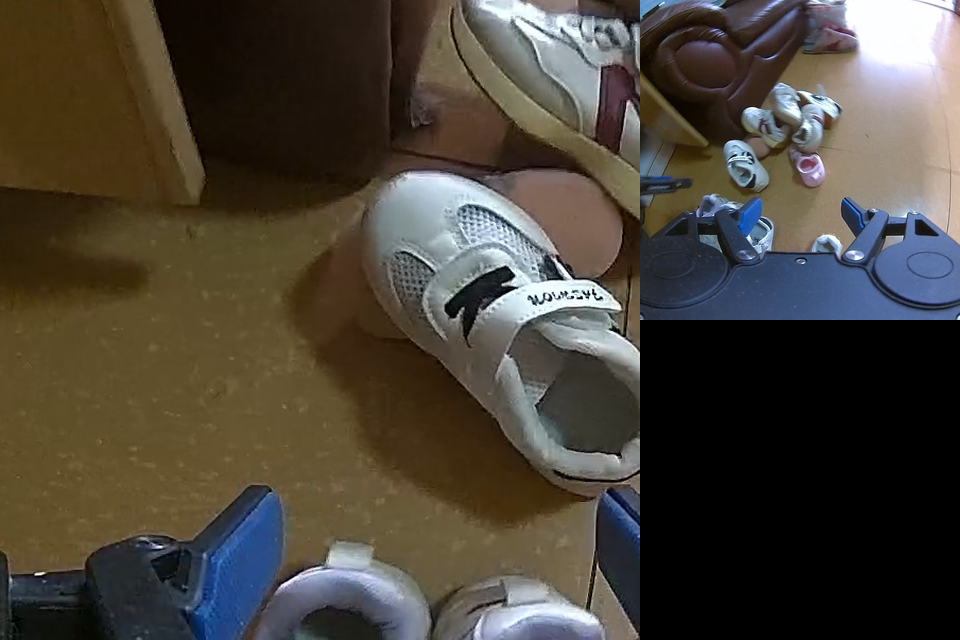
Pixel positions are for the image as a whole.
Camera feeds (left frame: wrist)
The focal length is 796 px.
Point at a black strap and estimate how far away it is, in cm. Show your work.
Position in the image: (479, 298)
Edges: (459, 318), (505, 266)
Span in pixels = √((505 - 459)² + (318 - 266)²) = 69 px
True span ≈ 2.7 cm
Distance = focal length × true span / span in pixels = 796 × 2.7 / 69 = 31.1 cm
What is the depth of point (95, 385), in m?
0.354
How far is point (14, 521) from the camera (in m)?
0.322
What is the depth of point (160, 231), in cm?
39.2
